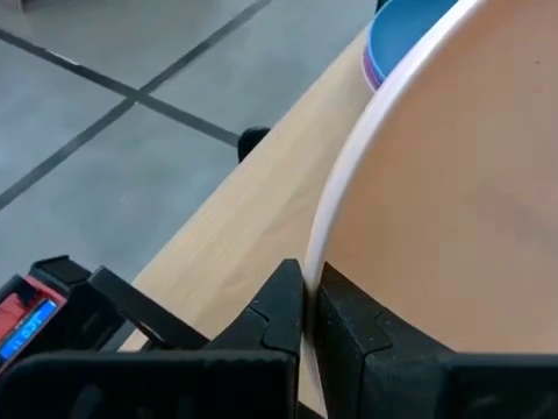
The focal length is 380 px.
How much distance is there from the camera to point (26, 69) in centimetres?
204.3

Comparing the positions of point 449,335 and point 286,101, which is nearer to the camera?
point 449,335

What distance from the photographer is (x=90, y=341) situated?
954 mm

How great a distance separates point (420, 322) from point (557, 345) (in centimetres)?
6.8

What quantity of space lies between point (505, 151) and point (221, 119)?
1.770 meters

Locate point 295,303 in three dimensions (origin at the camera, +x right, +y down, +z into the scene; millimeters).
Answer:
(3, 19, 77)

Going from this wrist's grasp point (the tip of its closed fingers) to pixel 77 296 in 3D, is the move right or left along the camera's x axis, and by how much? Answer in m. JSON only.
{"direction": "left", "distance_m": 0.481}

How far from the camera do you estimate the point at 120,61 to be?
208.2cm

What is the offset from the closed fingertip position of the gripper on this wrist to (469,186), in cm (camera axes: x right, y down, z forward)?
(5.0, -2.7, 0.8)

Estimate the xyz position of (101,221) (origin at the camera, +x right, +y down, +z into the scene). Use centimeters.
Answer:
(-68.9, 4.7, 144.9)

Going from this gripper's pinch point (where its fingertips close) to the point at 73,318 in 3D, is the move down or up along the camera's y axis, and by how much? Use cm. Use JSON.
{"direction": "down", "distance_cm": 23.8}

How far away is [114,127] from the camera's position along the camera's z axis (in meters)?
1.766

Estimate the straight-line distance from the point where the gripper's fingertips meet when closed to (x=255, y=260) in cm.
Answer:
12.5

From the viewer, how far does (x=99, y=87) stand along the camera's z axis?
1941 millimetres

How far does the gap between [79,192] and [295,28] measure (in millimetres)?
1573

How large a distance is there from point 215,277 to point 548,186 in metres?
0.169

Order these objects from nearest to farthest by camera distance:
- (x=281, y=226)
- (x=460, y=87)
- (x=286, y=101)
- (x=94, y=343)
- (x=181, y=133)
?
(x=460, y=87), (x=281, y=226), (x=94, y=343), (x=181, y=133), (x=286, y=101)

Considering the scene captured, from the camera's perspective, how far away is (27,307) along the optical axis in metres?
0.832

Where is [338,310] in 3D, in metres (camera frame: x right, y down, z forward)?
(0.012, 0.020, 0.074)

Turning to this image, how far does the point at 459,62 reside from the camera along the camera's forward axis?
97 millimetres

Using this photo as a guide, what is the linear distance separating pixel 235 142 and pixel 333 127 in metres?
1.441

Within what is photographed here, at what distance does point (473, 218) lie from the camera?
123 millimetres

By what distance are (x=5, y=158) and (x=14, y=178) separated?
14.8cm

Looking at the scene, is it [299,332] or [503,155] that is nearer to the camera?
[299,332]

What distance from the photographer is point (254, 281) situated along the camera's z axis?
223 mm

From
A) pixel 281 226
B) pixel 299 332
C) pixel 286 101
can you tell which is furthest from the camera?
pixel 286 101
